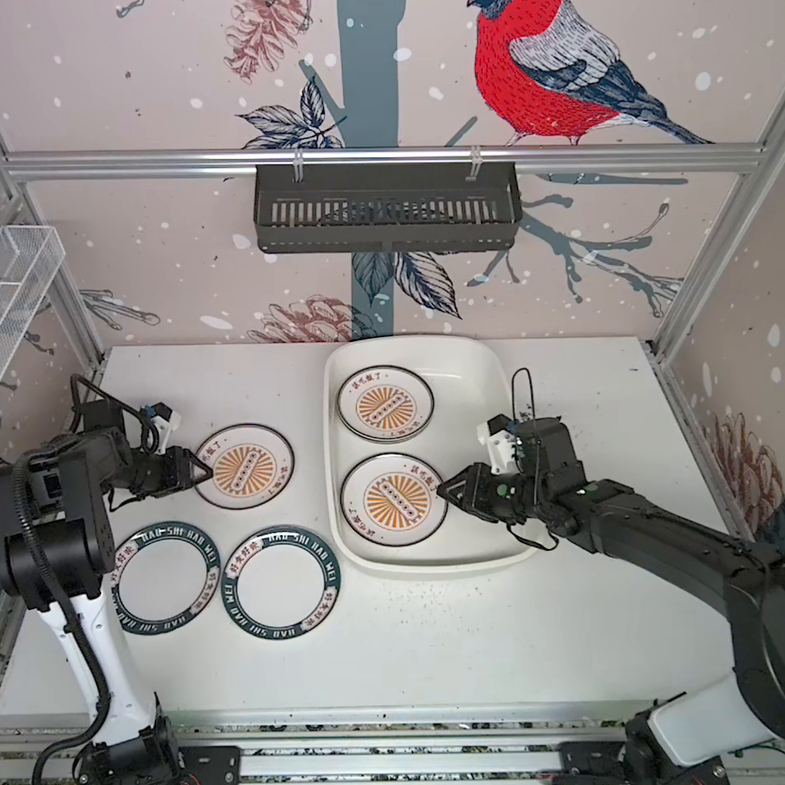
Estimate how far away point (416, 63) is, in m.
0.874
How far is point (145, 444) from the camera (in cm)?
92.1
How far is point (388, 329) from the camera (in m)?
1.246
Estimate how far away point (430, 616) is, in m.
0.888
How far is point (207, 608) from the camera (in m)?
0.881
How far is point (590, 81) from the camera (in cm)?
88.2
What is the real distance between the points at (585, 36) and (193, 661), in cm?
104.5
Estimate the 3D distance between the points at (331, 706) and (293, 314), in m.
0.723
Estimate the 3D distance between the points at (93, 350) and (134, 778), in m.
0.829
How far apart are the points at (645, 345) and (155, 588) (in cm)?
105.4
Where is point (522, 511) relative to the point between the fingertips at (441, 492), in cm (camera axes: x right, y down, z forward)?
8.3, 0.5, -12.9
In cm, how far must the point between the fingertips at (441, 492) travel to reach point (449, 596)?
15.9
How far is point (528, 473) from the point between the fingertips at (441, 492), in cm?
18.3
